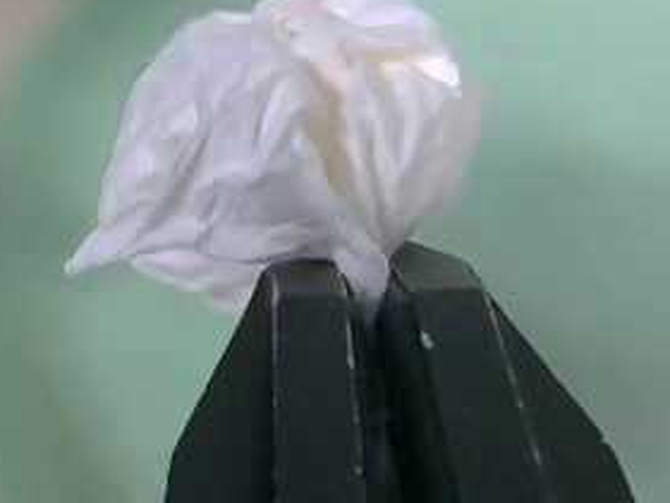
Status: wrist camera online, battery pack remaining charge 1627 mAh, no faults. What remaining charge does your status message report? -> 1627 mAh
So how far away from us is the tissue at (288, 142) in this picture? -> approx. 3.7 inches
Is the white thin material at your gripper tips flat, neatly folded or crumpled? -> Crumpled
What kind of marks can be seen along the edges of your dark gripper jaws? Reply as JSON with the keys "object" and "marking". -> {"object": "gripper jaws", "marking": "pale scuffs and worn lines"}
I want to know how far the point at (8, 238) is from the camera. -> approx. 7.2 inches
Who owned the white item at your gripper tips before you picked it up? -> I can't tell who owned it from the photo.
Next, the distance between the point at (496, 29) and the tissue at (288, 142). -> approx. 5.2 inches
